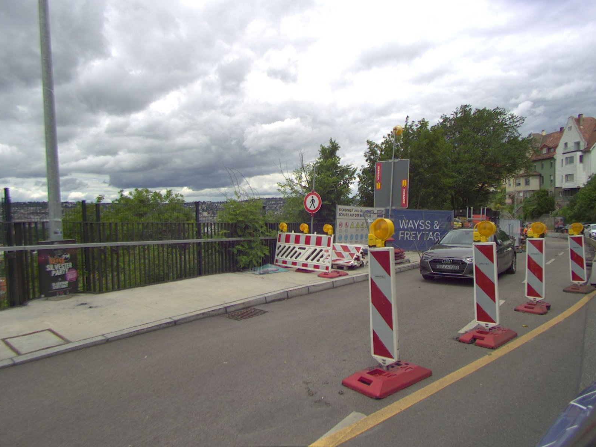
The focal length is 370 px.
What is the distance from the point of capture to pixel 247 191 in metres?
10.4

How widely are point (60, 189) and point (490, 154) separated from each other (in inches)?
1339

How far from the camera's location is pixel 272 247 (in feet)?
37.3

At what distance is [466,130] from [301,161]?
25.7 metres

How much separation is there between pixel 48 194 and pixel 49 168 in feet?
1.54

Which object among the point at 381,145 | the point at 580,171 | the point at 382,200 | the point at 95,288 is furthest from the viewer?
the point at 580,171

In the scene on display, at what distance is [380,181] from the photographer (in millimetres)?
13229

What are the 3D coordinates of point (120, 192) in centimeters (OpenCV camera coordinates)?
(-1308, -220, 2687)

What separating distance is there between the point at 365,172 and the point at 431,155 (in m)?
4.21

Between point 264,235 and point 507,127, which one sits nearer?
point 264,235

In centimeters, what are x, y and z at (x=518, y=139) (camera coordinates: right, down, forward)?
(2142, -790, 3660)

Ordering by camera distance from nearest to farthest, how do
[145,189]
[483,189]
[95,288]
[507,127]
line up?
[95,288], [145,189], [507,127], [483,189]

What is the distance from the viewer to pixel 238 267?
33.4 ft

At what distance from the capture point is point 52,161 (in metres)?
6.65

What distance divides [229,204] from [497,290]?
695 cm

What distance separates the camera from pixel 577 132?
78349mm

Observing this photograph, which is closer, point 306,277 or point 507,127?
point 306,277

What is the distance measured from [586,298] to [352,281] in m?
4.85

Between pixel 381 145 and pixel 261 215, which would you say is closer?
pixel 261 215

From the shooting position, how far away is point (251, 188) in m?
10.5

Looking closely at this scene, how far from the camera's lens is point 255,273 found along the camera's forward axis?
31.9 feet

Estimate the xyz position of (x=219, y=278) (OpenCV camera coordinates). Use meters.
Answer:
(-1.87, 1.26, 8.76)

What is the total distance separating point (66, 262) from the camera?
688cm
